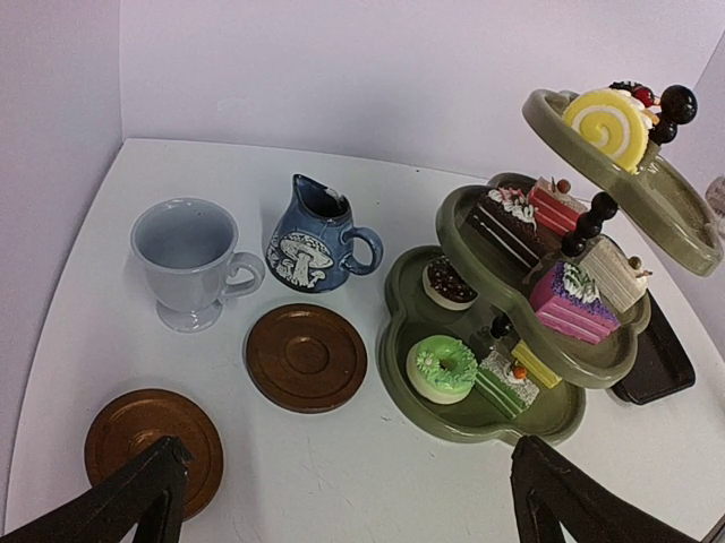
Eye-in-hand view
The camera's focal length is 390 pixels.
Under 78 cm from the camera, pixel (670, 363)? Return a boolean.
true
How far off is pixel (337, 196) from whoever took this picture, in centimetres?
38.7
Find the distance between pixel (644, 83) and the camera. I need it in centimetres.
58.1
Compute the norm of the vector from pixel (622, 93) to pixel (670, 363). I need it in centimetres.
51.5
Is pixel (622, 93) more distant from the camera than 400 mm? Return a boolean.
false
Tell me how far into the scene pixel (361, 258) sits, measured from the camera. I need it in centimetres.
45.4
